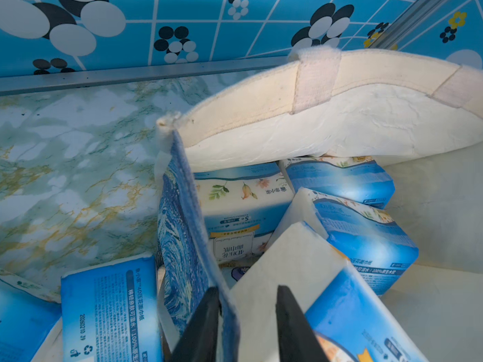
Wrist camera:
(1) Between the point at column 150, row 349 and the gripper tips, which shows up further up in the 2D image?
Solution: the gripper tips
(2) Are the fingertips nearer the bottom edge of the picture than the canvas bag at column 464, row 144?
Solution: yes
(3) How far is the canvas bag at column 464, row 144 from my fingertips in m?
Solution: 0.290 m
